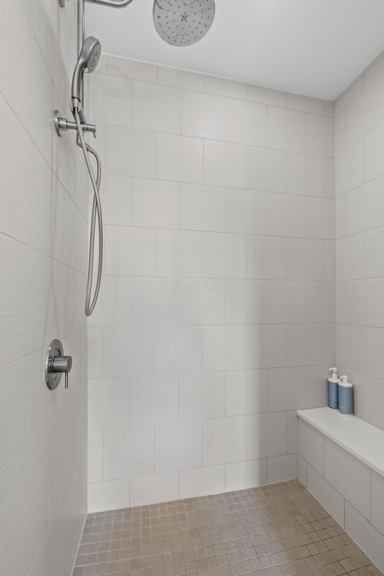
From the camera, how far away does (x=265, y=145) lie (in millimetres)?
1603

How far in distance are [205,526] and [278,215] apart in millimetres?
1480

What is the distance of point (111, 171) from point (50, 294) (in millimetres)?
780

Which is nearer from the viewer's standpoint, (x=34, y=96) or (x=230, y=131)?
(x=34, y=96)

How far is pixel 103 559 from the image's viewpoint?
1.13 m

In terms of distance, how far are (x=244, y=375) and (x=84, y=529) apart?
3.09 feet

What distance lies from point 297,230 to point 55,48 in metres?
1.29

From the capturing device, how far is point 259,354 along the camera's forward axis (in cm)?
156

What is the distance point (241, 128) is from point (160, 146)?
445 mm

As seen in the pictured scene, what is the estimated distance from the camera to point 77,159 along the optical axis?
117 cm

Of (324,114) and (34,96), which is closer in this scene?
(34,96)

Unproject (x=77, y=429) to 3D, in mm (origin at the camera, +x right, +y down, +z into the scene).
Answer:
(-435, 536, 1163)

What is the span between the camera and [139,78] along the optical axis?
144cm

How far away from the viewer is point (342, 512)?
4.20 feet

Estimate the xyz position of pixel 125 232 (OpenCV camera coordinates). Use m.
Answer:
(-0.31, -0.26, 1.40)

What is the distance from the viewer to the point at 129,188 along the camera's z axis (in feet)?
4.64

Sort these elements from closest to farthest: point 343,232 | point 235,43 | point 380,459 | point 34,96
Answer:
point 34,96 < point 380,459 < point 235,43 < point 343,232

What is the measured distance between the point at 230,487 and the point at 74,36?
6.84ft

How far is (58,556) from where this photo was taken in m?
0.90

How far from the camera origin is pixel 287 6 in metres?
1.19

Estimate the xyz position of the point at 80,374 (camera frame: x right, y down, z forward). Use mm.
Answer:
(-447, 346, 1228)

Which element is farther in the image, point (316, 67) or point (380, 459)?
point (316, 67)

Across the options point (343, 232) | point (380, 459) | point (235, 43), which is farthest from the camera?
point (343, 232)
